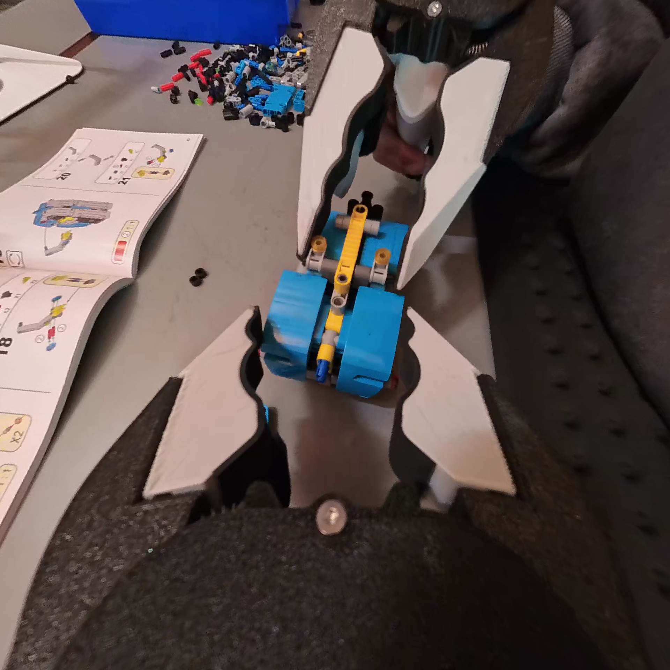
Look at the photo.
Who is nearer to the camera, the yellow toothed beam @ (x=353, y=241) or pixel (x=11, y=54)?
The yellow toothed beam @ (x=353, y=241)
The yellow toothed beam @ (x=353, y=241) to the grey worktop @ (x=217, y=224), how far?
Around 14.9 cm
camera to the grey worktop @ (x=217, y=224) distance pls
Around 23.7 cm
How far back from pixel (x=603, y=429) is pixel (x=154, y=336) along the optical axis?
Around 4.0 cm
Give me the range from the camera to pixel (x=582, y=76).
Around 19.4 cm
